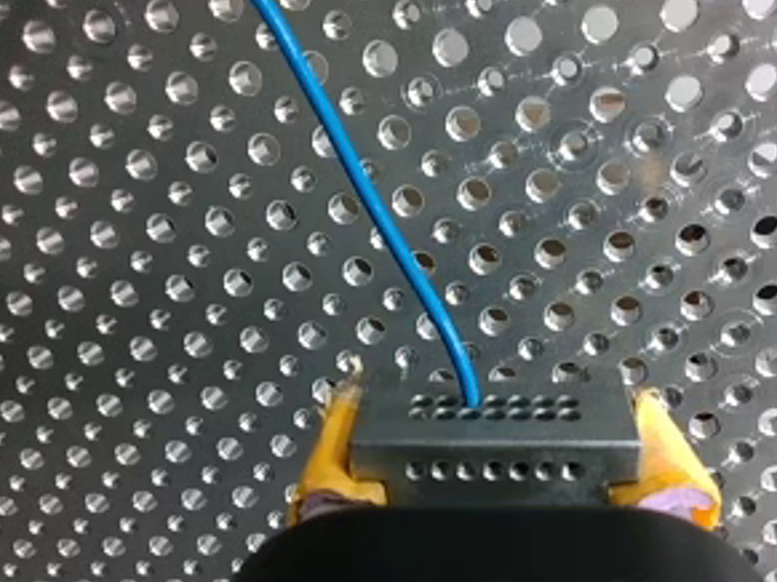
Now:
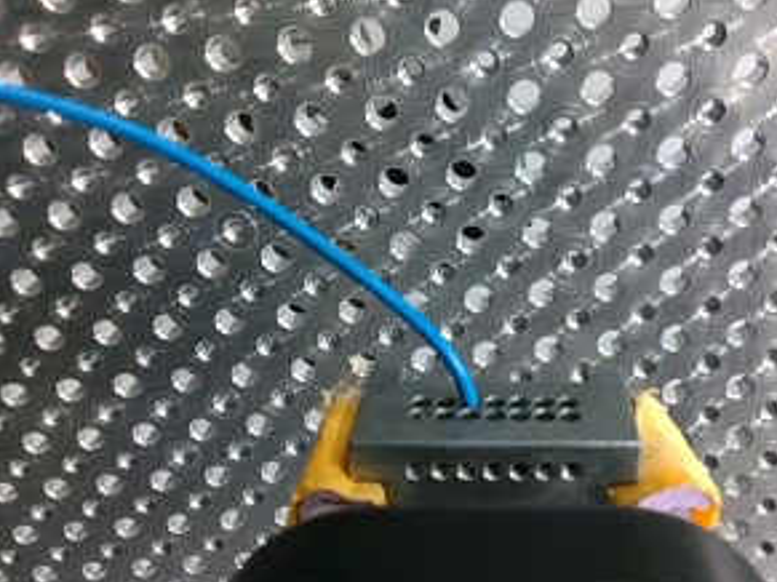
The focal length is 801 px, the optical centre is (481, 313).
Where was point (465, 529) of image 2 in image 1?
on the gripper
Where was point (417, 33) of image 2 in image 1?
out of view
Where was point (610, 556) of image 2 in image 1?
on the gripper
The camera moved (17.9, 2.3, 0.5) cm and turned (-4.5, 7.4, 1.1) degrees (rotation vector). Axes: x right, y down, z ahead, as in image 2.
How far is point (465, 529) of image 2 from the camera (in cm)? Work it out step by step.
In image 1: it moves with the camera, so can't triangulate
Depth ≈ 9.0 cm
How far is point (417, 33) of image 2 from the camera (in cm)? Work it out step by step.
In image 1: out of view, so can't triangulate
Depth ≈ 21.5 cm
